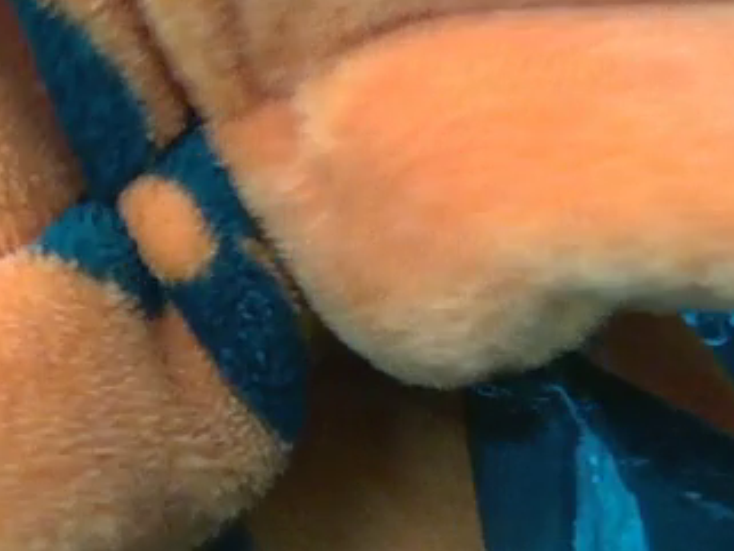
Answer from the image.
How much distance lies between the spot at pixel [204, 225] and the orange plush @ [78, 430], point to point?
2.1cm.

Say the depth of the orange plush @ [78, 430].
8.6cm.

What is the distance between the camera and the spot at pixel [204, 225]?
8.8cm.

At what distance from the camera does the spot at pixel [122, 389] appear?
8.7cm.

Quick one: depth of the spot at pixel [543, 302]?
8.2cm.

